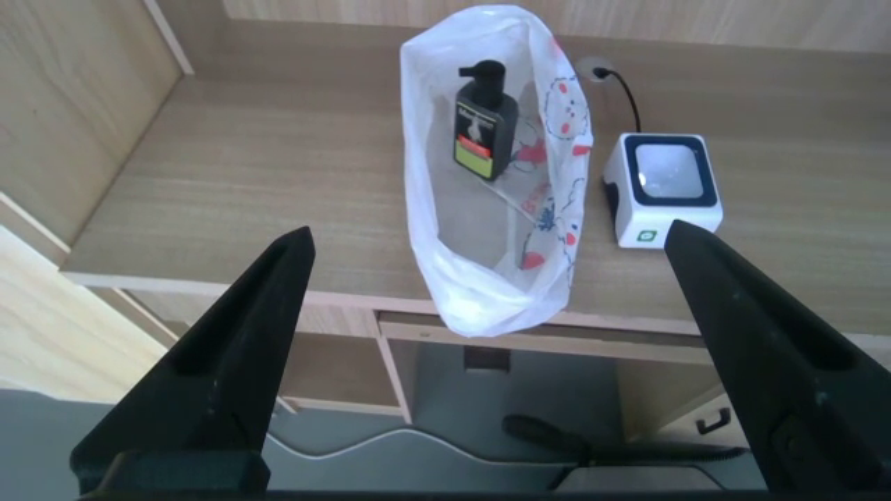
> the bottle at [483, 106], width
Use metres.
Roughly 0.062 m.
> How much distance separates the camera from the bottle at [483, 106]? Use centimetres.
Roughly 44.8 cm.
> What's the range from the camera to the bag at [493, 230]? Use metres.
0.485 m from the camera.
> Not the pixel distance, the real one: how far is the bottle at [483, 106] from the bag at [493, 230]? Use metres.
Approximately 0.125 m.
